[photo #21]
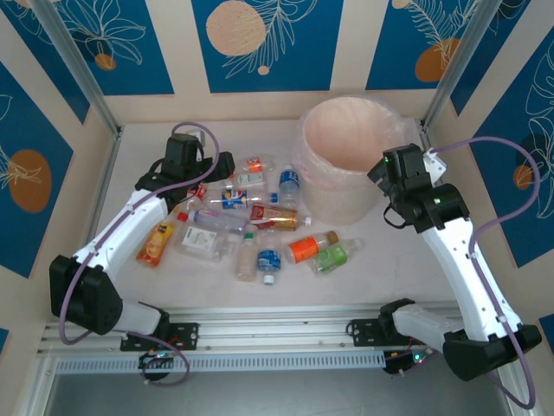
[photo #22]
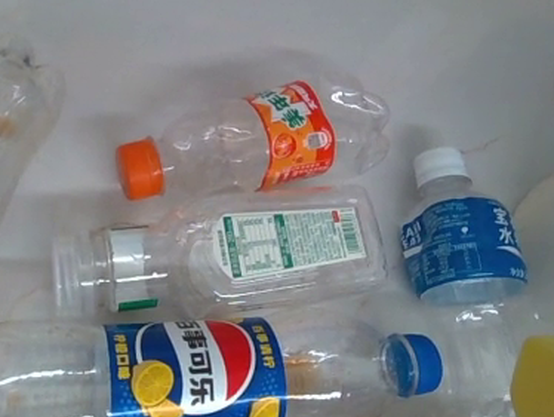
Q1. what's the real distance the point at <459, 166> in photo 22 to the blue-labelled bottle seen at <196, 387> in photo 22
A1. Approximately 21.1 cm.

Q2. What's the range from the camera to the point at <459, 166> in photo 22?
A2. Approximately 36.6 cm.

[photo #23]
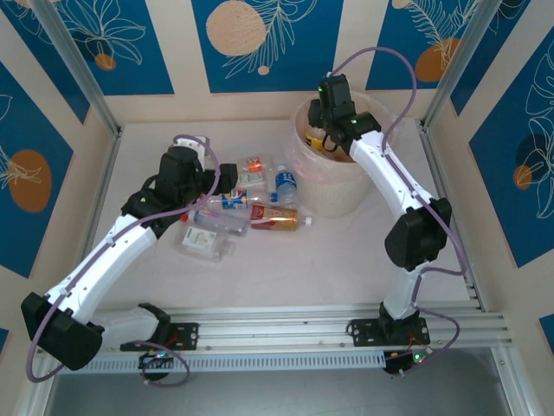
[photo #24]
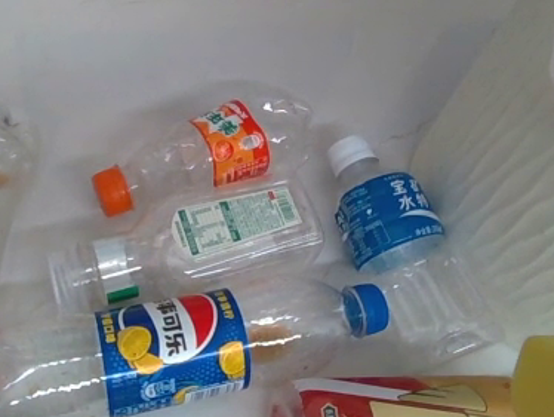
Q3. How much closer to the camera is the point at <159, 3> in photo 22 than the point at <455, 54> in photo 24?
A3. 18.5 cm.

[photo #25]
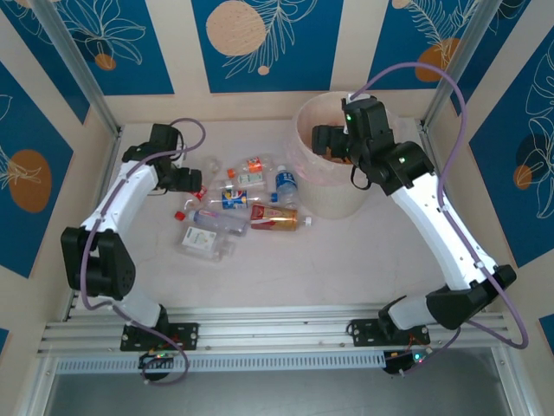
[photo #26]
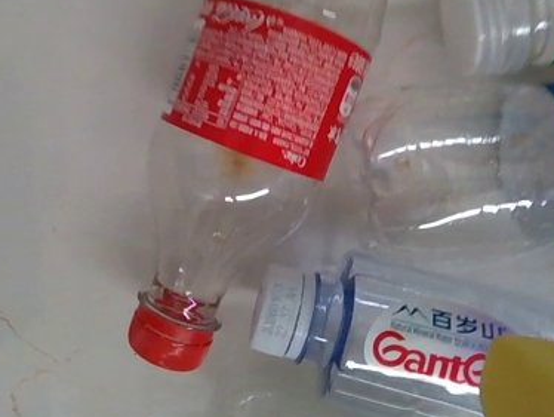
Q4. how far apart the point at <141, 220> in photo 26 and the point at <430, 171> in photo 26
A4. Approximately 11.6 cm.

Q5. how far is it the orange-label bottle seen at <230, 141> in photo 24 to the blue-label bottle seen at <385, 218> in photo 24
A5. Approximately 11.0 cm.

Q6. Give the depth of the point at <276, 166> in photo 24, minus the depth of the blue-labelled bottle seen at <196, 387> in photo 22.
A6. 15.0 cm.

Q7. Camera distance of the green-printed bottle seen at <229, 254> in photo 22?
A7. Approximately 27.4 cm.

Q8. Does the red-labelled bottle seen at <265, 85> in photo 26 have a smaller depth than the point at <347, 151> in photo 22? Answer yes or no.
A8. Yes.

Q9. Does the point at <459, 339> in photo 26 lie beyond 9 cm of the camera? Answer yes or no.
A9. Yes.

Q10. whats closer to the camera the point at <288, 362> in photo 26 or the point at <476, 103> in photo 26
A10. The point at <476, 103> in photo 26.

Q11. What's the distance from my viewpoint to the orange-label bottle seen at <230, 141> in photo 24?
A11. Approximately 37.5 cm.

